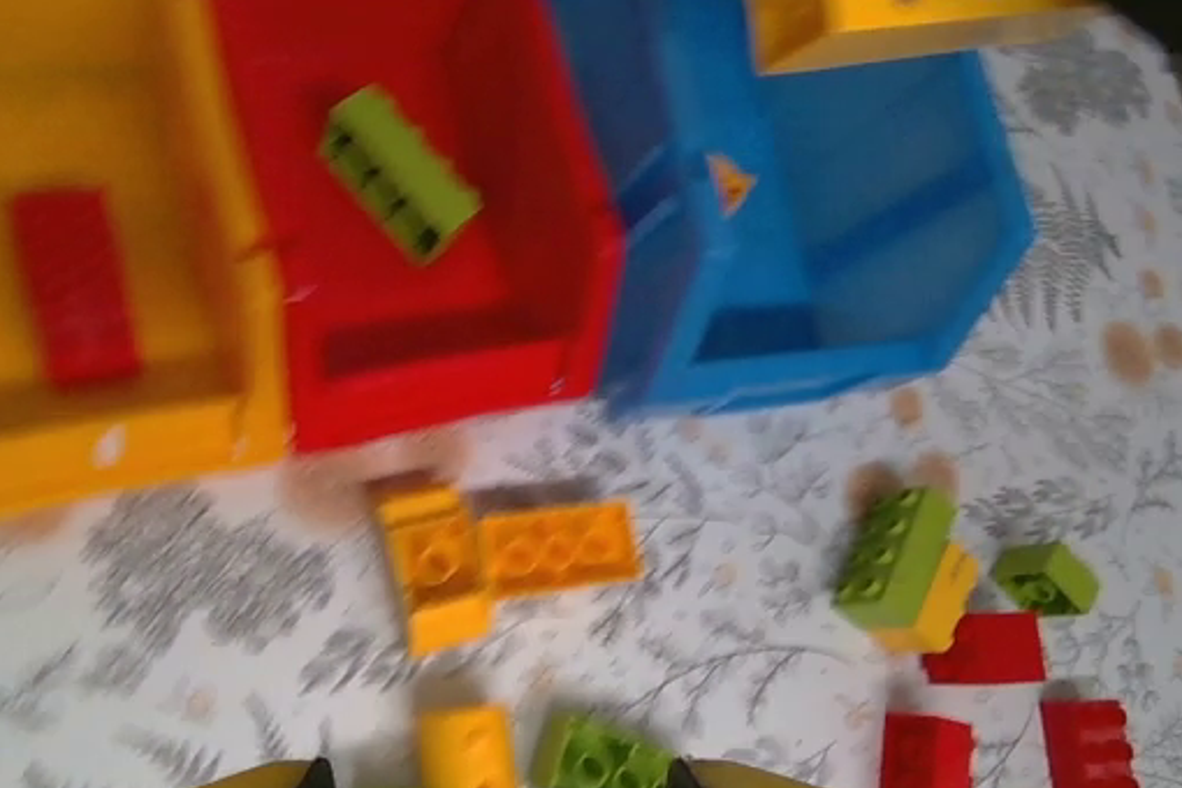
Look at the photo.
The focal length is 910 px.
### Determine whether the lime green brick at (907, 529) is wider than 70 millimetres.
No

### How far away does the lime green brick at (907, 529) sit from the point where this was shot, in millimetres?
The lime green brick at (907, 529) is at a depth of 395 millimetres.

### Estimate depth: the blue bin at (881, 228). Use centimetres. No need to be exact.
Looking through the camera, the blue bin at (881, 228) is about 39 centimetres away.

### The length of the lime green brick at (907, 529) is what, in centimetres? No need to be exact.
From one end to the other, the lime green brick at (907, 529) is roughly 7 centimetres.

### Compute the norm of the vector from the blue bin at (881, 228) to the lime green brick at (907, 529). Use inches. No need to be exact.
The segment joining the blue bin at (881, 228) and the lime green brick at (907, 529) has a length of 5 inches.

